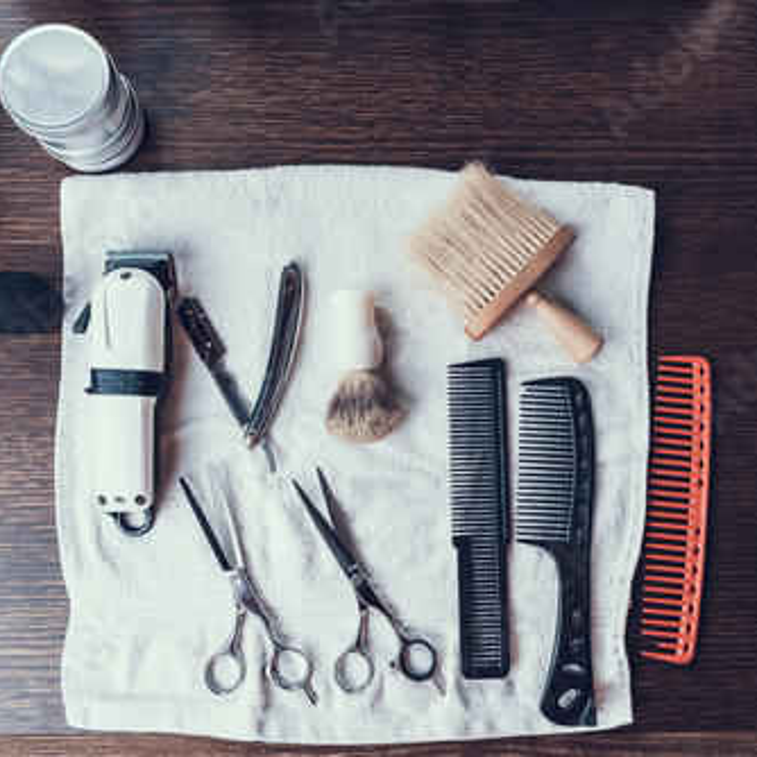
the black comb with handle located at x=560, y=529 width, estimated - 4.4 cm
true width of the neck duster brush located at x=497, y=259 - 7.7 cm
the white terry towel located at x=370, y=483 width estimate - 39.5 cm
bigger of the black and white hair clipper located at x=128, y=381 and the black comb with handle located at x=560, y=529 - The black comb with handle
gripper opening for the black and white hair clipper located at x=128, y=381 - 4.3 cm
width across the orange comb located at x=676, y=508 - 3.5 cm
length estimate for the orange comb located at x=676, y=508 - 18.7 cm
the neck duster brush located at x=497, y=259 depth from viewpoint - 58.3 cm
